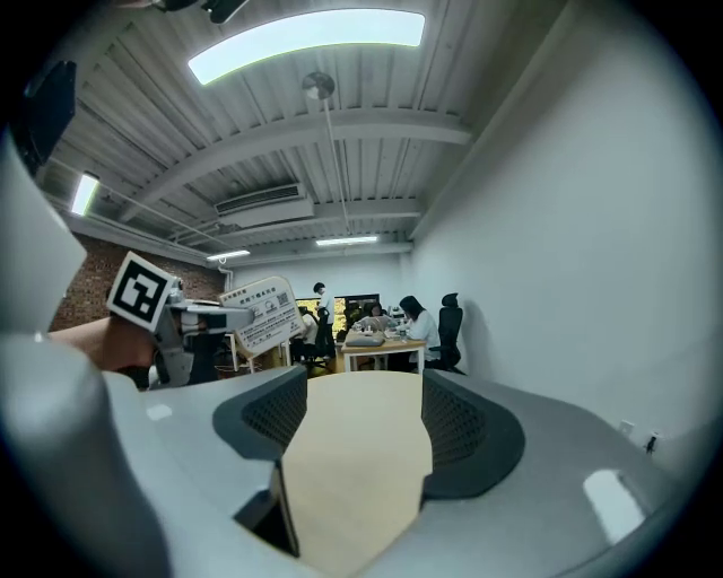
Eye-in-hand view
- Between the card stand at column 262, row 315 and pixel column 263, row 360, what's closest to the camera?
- the card stand at column 262, row 315
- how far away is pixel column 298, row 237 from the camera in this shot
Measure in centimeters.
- 406.8 centimeters
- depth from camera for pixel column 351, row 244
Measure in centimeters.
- 389.3 centimeters
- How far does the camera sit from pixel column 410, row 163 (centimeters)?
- 188.1 centimeters
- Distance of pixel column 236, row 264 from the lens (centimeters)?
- 380.3 centimeters
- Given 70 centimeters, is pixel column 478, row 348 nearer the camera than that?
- no
